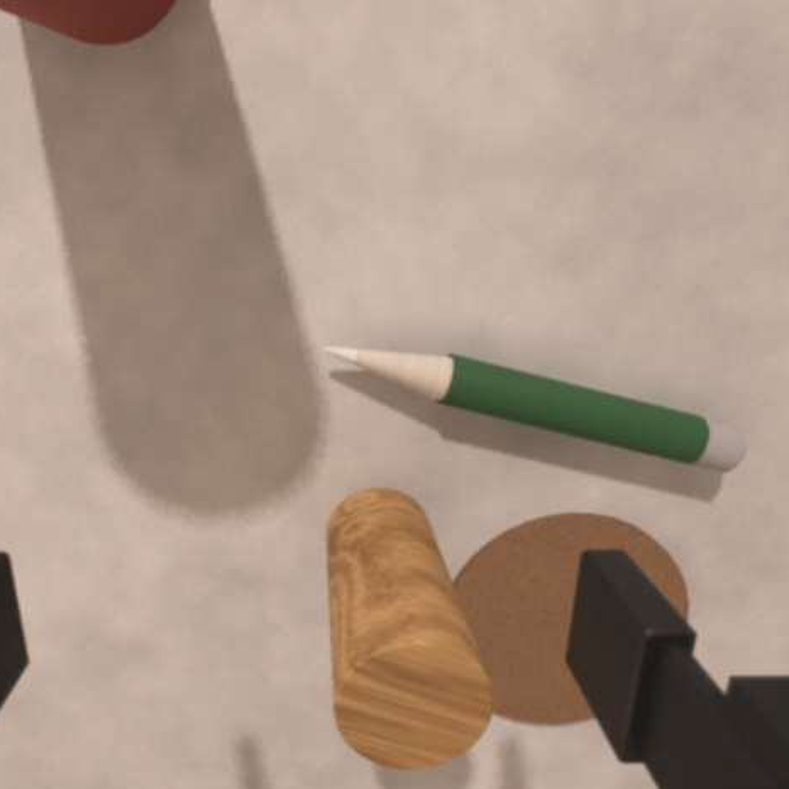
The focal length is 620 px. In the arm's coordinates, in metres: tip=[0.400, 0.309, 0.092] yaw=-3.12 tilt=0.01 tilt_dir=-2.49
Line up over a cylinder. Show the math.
Cylinder: at (400, 637)
Where the gripper would land: (303, 404)
Offset right in the picture ~ 0.024 m
Offset up in the picture ~ -0.034 m
Picture right, in the arm's axes = (cos(yaw), sin(yaw)) = (cos(-3.12), sin(-3.12)) = (-1.000, -0.022)
Picture up, in the arm's axes = (-sin(yaw), cos(yaw)) = (0.022, -1.000)
Move = offset right * picture right + offset up * picture up = 0.024 * (-1.000, -0.022) + (-0.034) * (0.022, -1.000) = (-0.025, 0.033) m
Target = tip + move = (0.400, 0.309) + (-0.025, 0.033) = (0.375, 0.342) m
Length of the move = sqrt((-0.025)**2 + 0.033**2) = 0.041 m
Lined up before moving (within 0.02 m)? 0.041 >= 0.02, so no
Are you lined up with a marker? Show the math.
Marker: at (559, 407)
Where the gripper would land: (303, 404)
Offset right in the picture ~ 0.085 m
Offset up in the picture ~ 0.003 m
Picture right, in the arm's axes = (cos(yaw), sin(yaw)) = (cos(-3.12), sin(-3.12)) = (-1.000, -0.022)
Picture up, in the arm's axes = (-sin(yaw), cos(yaw)) = (0.022, -1.000)
Move = offset right * picture right + offset up * picture up = 0.085 * (-1.000, -0.022) + 0.003 * (0.022, -1.000) = (-0.085, -0.005) m
Target = tip + move = (0.400, 0.309) + (-0.085, -0.005) = (0.315, 0.304) m
Length of the move = sqrt((-0.085)**2 + (-0.005)**2) = 0.085 m
Lined up (within 0.02 m)? 0.085 >= 0.02, so no
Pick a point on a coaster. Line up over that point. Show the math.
Coaster: at (537, 603)
Where the gripper would land: (303, 404)
Offset right in the picture ~ 0.091 m
Offset up in the picture ~ -0.082 m
Picture right, in the arm's axes = (cos(yaw), sin(yaw)) = (cos(-3.12), sin(-3.12)) = (-1.000, -0.022)
Picture up, in the arm's axes = (-sin(yaw), cos(yaw)) = (0.022, -1.000)
Move = offset right * picture right + offset up * picture up = 0.091 * (-1.000, -0.022) + (-0.082) * (0.022, -1.000) = (-0.093, 0.080) m
Target = tip + move = (0.400, 0.309) + (-0.093, 0.080) = (0.307, 0.389) m
Length of the move = sqrt((-0.093)**2 + 0.080**2) = 0.123 m
Lined up before moving (within 0.02 m)? 0.123 >= 0.02, so no
